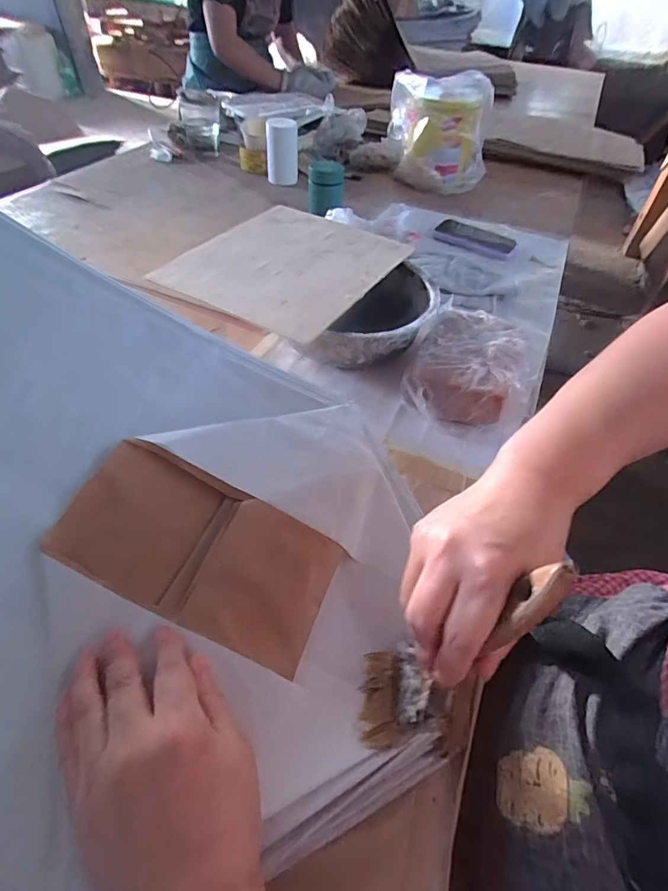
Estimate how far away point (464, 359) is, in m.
0.493
